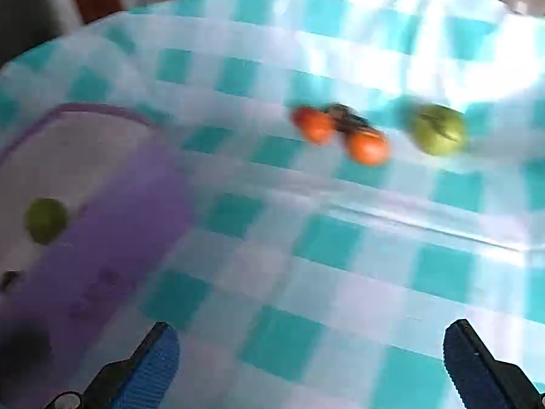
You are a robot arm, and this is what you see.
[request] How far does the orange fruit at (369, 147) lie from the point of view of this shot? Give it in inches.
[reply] 16.0in
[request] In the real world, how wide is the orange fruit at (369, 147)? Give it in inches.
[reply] 1.9in
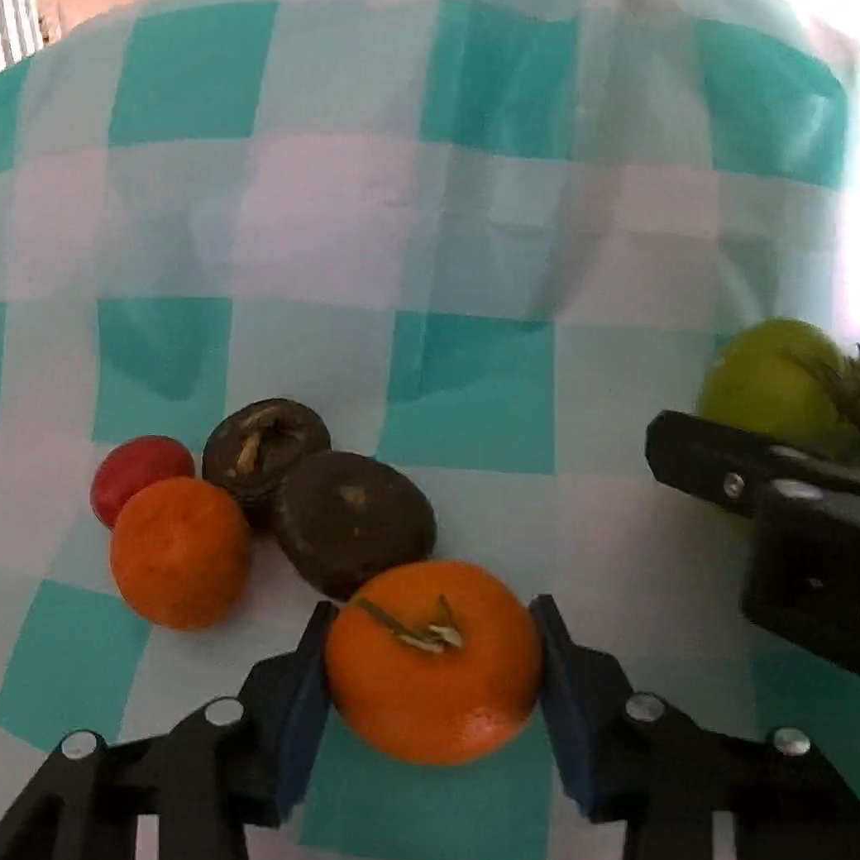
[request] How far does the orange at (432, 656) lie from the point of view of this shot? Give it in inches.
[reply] 3.5in
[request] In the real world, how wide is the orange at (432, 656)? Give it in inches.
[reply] 1.7in
